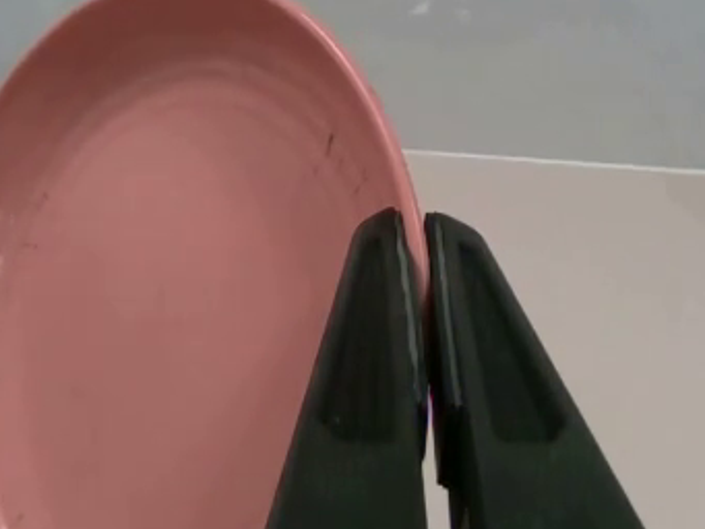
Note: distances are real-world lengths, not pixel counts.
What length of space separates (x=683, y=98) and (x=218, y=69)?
76.2cm

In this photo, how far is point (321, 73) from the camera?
0.143 meters

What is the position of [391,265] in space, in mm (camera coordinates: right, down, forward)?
(6, 0, 108)

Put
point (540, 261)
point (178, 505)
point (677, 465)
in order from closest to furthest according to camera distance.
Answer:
point (178, 505)
point (677, 465)
point (540, 261)

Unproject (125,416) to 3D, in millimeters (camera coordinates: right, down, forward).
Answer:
(-59, 39, 175)

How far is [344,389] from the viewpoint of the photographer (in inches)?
3.46

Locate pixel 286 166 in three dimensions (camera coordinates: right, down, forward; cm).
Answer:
(-1.5, -2.2, 15.4)

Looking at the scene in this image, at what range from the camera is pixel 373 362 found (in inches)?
3.64

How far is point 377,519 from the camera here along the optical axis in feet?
0.231

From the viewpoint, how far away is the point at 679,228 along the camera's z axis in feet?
2.539

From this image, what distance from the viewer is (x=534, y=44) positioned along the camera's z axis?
0.800 meters

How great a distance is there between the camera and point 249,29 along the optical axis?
0.509ft

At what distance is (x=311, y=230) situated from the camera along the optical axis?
0.488 ft

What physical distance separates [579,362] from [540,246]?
19.1 centimetres

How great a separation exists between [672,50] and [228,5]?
746 mm

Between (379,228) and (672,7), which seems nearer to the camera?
(379,228)

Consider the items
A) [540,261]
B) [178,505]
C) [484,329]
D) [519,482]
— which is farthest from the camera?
[540,261]

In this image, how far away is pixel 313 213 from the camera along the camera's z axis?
14.8 centimetres

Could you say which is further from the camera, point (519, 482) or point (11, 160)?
point (11, 160)

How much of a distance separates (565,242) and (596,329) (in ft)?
0.510

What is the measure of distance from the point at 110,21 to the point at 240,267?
0.236 feet

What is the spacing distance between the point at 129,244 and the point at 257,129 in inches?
1.95

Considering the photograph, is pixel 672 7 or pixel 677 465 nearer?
pixel 677 465
